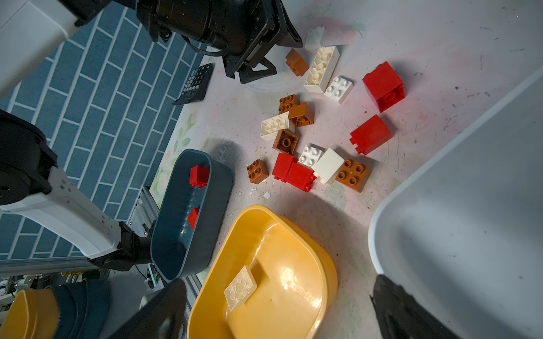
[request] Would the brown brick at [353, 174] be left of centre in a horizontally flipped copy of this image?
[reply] yes
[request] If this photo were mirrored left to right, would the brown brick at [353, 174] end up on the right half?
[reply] no
